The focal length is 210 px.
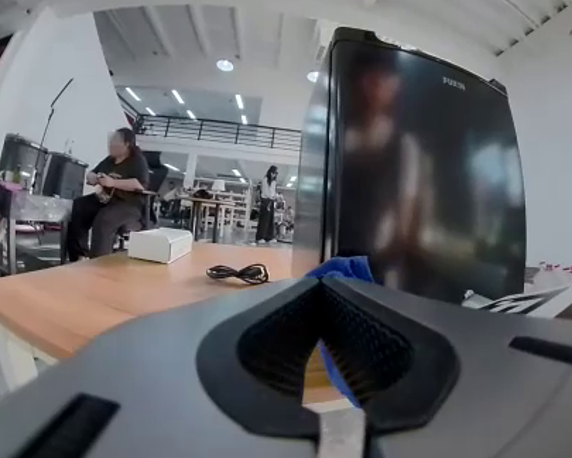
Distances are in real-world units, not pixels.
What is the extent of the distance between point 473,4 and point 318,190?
2584 mm

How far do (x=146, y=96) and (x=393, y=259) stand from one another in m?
7.292

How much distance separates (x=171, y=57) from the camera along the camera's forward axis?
14.242ft

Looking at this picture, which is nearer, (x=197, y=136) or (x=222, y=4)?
(x=222, y=4)

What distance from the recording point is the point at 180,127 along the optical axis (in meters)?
5.224

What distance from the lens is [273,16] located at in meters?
3.002

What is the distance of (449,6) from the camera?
0.910 meters

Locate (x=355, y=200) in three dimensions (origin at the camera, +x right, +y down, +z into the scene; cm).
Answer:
(8.2, -3.3, 24.4)

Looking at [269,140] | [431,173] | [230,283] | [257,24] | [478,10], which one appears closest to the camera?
[431,173]

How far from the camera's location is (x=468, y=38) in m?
1.195

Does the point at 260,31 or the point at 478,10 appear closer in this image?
the point at 478,10

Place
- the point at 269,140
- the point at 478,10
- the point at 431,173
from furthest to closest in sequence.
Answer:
the point at 269,140
the point at 478,10
the point at 431,173

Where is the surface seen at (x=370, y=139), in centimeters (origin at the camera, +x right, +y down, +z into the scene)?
(10.6, -11.0, 23.7)

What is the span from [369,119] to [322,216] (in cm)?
14.2

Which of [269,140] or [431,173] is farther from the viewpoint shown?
[269,140]

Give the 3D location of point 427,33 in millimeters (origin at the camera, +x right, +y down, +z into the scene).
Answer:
(1319, -1801, 1189)

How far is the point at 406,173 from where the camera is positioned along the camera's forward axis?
0.243m

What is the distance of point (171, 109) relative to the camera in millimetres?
5180

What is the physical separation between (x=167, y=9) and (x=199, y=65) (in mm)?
1716

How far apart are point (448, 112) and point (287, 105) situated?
18.410ft

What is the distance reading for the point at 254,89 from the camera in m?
4.782

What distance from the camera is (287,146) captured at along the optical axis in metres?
5.307

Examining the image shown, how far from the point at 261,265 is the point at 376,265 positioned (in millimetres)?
393
